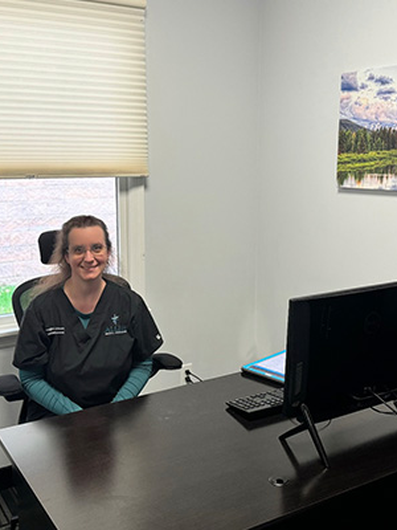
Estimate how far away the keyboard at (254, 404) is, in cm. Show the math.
Edge pixels: (226, 408), (283, 394)
Real span ≈ 18.4 cm
Apparent span = √((283 - 226)² + (408 - 394)²) = 59 px
Focal length ≈ 640 px
Depth = focal length · real span / apparent span = 640 · 18.4 / 59 = 199.6 cm
